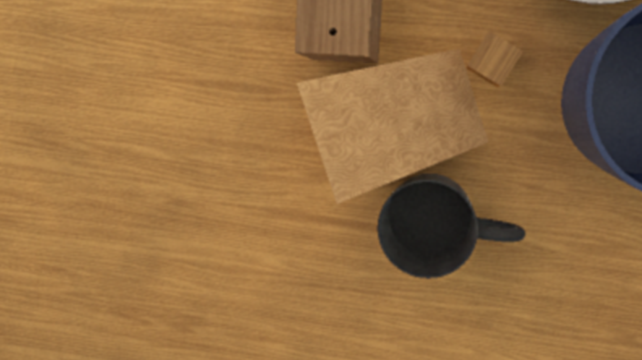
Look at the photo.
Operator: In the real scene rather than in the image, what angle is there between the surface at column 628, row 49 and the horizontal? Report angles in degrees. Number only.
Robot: 0
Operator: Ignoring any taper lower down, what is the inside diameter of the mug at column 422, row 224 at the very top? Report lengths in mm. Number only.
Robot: 70
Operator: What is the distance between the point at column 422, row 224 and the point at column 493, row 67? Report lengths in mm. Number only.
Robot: 138
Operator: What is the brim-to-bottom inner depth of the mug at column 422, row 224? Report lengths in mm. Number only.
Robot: 55
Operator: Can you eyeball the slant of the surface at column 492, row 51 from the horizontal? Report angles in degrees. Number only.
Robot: 0
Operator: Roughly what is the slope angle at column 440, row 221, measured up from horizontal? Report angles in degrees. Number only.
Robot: 0
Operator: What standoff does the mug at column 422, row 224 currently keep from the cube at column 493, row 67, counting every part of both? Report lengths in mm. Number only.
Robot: 81
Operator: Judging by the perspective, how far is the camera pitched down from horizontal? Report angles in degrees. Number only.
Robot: 76
